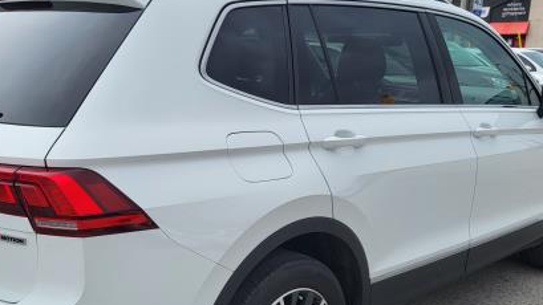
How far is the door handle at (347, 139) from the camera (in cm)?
215.7
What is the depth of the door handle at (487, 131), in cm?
290.8
